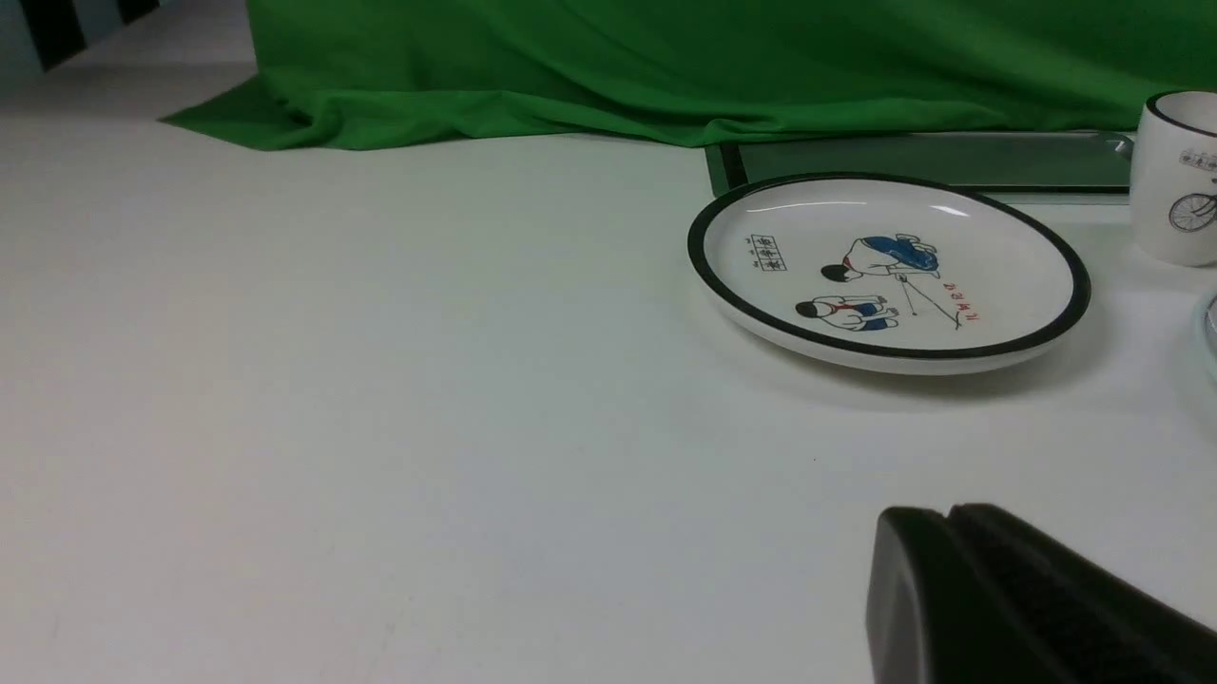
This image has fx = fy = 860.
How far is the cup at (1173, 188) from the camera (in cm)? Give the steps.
Physical size: about 9.0 cm
Edge pixels: (1173, 92), (1173, 262)
Size in the image = 262 - 92 = 170 px
Distance from the camera = focal length * physical size / size in the image = 860 * 9.0 / 170 = 45.5 cm
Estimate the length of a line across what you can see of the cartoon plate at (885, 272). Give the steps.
Physical size: about 18.2 cm
Edge pixels: (688, 244), (1088, 304)
Size in the image = sqrt((1088 - 688)^2 + (304 - 244)^2) = 404 px
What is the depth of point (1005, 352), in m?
0.353
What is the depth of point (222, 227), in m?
0.496
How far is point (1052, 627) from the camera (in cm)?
8.9
